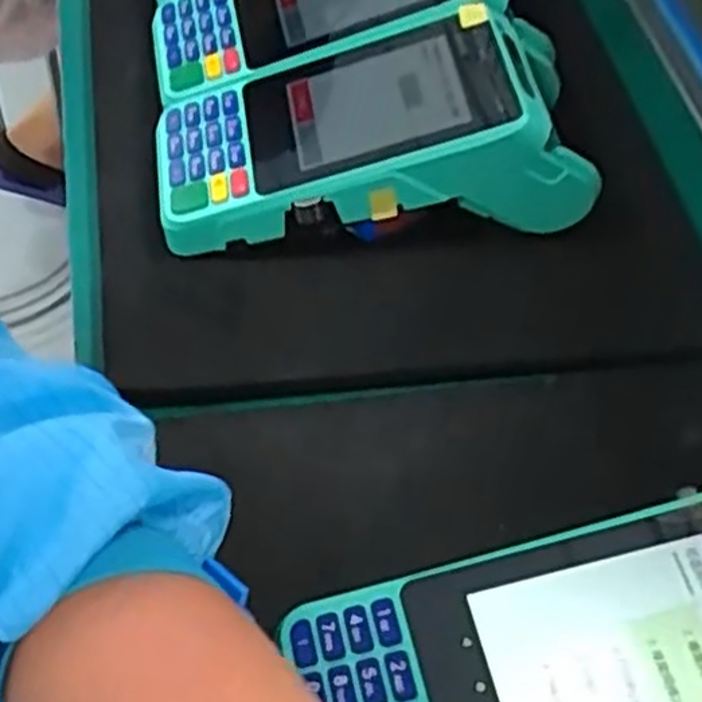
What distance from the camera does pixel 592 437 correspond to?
385mm

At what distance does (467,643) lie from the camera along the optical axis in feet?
0.850

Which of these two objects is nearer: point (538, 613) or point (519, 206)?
point (538, 613)

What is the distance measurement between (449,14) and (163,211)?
0.140 m

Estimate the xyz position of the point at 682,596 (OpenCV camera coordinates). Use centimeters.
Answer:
(8.7, 6.6, 25.5)

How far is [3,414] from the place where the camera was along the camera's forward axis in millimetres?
242

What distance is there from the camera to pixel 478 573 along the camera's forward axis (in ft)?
0.880

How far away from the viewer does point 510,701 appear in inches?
9.86

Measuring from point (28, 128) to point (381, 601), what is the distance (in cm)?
117.8

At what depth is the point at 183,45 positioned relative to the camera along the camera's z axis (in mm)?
423

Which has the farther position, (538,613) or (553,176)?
(553,176)

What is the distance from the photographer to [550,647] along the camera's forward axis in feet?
0.834

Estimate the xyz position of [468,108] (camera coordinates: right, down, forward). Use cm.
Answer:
(4.1, -8.6, 35.3)

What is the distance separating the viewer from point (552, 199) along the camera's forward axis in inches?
14.96

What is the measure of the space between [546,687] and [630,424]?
157mm

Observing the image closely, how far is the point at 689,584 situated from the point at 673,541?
0.040 ft

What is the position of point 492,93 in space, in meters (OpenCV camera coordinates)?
(0.050, -0.092, 0.357)

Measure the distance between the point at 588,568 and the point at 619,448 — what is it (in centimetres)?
13.0

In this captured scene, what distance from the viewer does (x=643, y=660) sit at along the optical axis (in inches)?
9.81

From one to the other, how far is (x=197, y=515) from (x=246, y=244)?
0.144 m

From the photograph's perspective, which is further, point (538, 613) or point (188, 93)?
point (188, 93)
